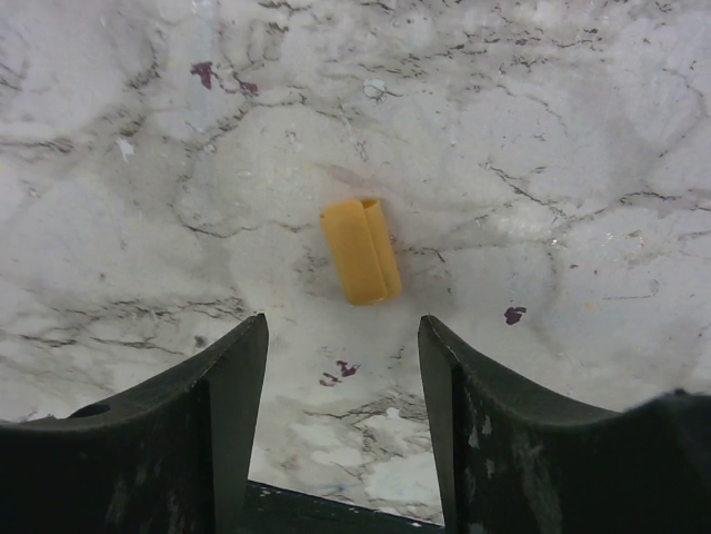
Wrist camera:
Q1. How wide does the yellow-orange pen cap measure, in inches? Leave out the unit.
A1. 0.9

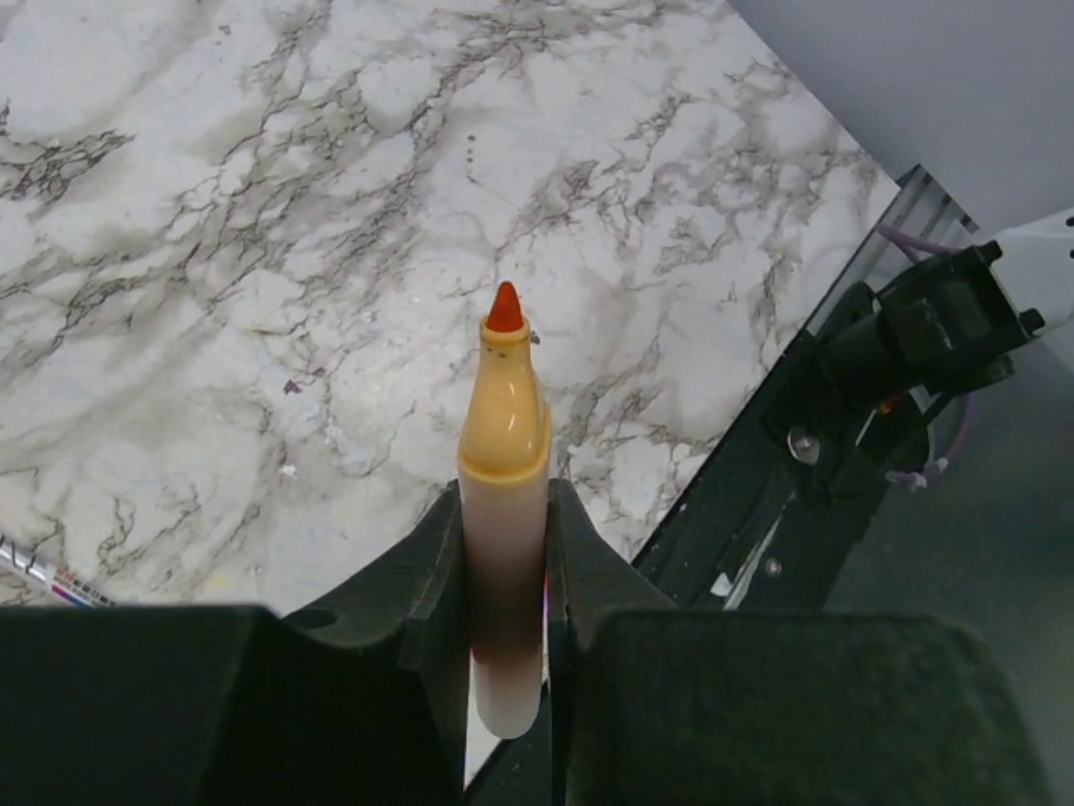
Q2. How wide does the pen at pixel (505, 440) measure, in inches? Leave out the unit.
A2. 0.5

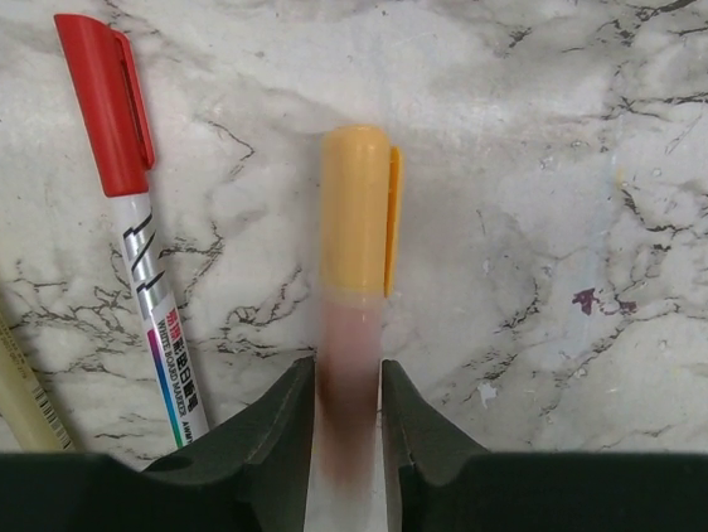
Q3. How wide does the yellow cap at pixel (362, 167) measure, in inches? Leave out the unit.
A3. 0.9

